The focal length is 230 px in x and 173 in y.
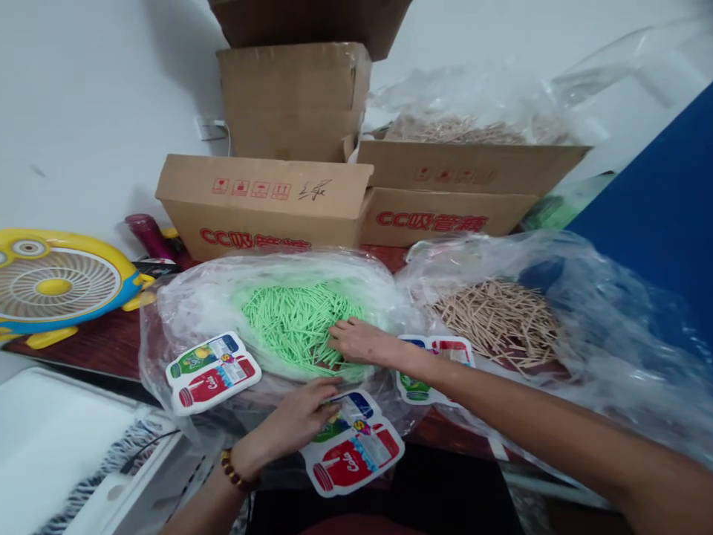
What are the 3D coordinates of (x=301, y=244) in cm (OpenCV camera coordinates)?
(-12.6, -6.9, 51.7)

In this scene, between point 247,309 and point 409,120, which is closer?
point 247,309

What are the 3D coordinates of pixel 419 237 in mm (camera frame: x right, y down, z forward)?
(197, -132, 826)

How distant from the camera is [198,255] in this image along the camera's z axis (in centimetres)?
61.8

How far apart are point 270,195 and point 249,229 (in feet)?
0.381

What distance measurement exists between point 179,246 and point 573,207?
1.082 m

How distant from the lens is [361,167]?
45.9cm

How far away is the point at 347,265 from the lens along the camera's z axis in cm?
47.1

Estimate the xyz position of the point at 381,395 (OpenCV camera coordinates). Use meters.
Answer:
(0.037, 0.272, 0.387)

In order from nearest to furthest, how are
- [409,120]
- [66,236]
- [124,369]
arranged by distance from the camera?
[66,236] < [124,369] < [409,120]

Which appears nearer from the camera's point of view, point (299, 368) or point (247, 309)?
point (299, 368)

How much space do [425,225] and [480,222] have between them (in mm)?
151

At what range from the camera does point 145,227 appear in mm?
530

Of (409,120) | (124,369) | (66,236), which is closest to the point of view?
(66,236)

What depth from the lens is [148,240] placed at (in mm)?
554

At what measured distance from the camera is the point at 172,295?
391 millimetres

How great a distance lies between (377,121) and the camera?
3.437 ft

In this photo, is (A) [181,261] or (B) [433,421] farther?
(A) [181,261]

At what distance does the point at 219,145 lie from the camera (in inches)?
34.90

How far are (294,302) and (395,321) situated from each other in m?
0.212

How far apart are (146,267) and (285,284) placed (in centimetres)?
50.4

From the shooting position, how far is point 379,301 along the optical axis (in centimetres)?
42.5

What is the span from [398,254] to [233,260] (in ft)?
1.800
